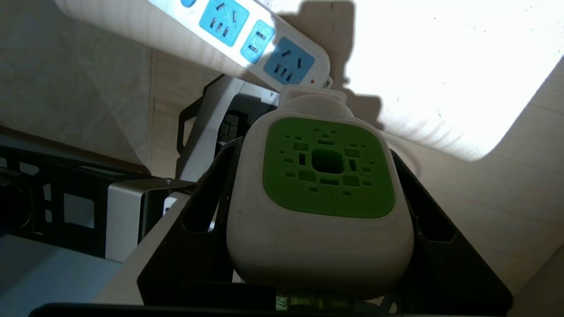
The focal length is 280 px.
Quick one: depth of point (449, 106)?
[A] 17.6 cm [B] 26.1 cm
[B] 26.1 cm
From where this photo was taken, how far away is point (164, 65)?
[A] 108.2 cm [B] 172.4 cm [C] 274.8 cm [D] 437.8 cm
[A] 108.2 cm
How distant is point (252, 26) from point (449, 106)?
[A] 9.0 cm [B] 19.2 cm
[B] 19.2 cm
Does point (169, 72) or point (403, 21) sit farther from the camera?
[A] point (403, 21) [B] point (169, 72)
[B] point (169, 72)
Checking: how far is point (419, 63) from my camera right now?
[A] 17.9 cm [B] 12.6 cm [C] 25.4 cm [D] 8.9 cm
[C] 25.4 cm
How much distance lies between point (419, 63) and point (262, 79), point to point?
[A] 27.2 cm [B] 14.1 cm
[B] 14.1 cm
For the log: distance between point (403, 21) and point (164, 65)?
[A] 160.1 cm [B] 66.0 cm [C] 249.2 cm [D] 102.8 cm
[D] 102.8 cm
